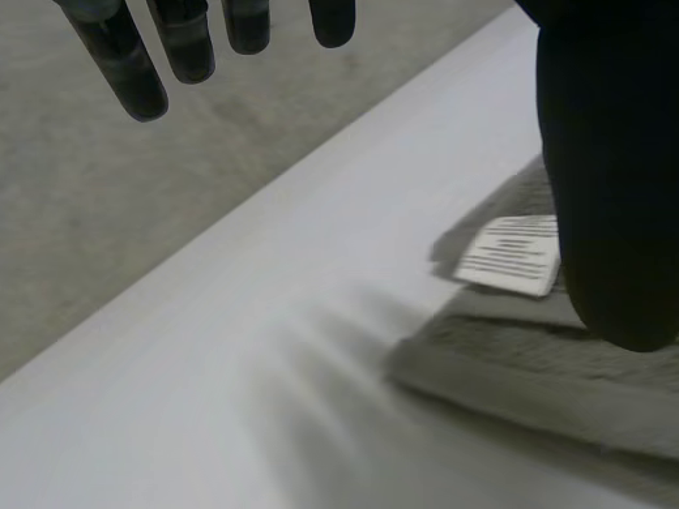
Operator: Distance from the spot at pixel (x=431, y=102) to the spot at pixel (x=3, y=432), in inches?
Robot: 23.5 inches
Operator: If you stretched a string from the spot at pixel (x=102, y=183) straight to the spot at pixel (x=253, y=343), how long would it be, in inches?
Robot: 12.7 inches
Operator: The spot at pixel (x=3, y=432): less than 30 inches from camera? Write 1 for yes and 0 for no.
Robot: 1
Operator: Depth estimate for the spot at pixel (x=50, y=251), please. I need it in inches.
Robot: 23.8 inches
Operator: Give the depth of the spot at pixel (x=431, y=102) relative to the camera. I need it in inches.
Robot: 25.7 inches
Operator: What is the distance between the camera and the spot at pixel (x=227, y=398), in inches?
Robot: 15.6 inches
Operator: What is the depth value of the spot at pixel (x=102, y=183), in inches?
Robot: 24.3 inches
